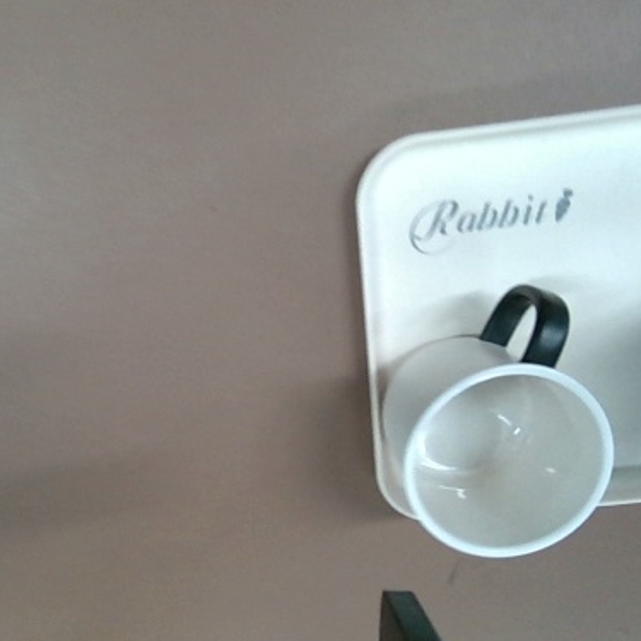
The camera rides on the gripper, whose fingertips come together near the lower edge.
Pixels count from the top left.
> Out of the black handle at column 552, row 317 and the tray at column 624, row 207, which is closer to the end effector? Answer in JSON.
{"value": "black handle"}
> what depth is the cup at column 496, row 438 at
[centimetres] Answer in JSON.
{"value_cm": 39.2}
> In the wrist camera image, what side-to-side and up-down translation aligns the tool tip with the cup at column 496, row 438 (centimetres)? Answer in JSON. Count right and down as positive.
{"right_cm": 17.0, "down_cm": -0.5}
